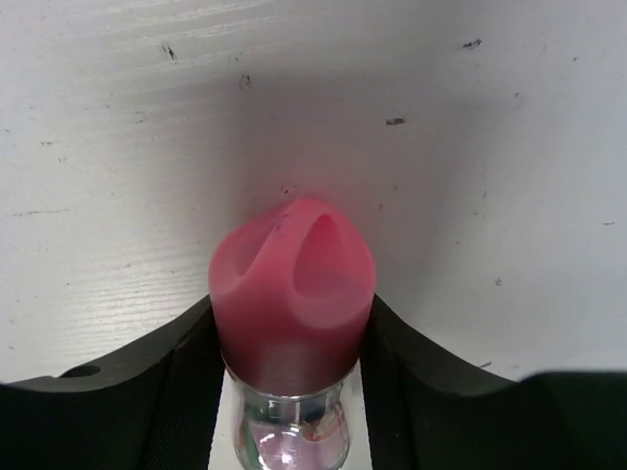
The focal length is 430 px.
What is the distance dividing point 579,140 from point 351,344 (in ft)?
0.25

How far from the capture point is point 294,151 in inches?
4.15

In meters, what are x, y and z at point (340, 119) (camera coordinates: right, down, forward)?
(0.006, -0.027, 0.099)

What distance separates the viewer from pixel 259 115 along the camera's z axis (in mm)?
99

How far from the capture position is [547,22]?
0.272 ft

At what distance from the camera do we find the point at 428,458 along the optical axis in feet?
0.20

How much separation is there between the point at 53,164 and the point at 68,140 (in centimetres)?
1.0

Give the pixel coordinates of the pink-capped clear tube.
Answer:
[292,307]

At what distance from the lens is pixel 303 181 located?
112 mm

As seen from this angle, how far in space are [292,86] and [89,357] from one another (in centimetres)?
15.7

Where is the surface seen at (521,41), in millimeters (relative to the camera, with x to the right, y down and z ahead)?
(42, -39, 86)

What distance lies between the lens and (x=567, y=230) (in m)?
0.12

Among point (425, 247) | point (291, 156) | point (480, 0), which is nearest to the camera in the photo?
point (480, 0)

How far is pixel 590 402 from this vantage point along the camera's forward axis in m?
0.03

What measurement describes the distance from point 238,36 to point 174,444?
0.274ft

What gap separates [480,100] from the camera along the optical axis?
95mm

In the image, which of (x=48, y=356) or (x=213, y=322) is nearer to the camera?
(x=213, y=322)

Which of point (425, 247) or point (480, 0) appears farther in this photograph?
point (425, 247)
